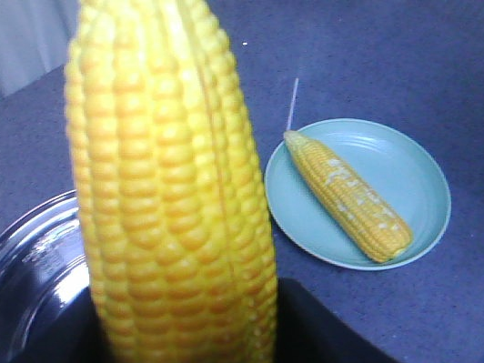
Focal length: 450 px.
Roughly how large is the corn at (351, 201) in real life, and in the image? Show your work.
Real size ≈ 17.6 cm
Endpoints: (286, 132), (399, 253)
Size in pixels = √((399 − 286)² + (253 − 132)²) = 166 px
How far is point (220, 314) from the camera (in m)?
0.09
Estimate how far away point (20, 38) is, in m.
0.64
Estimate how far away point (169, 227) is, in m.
0.09
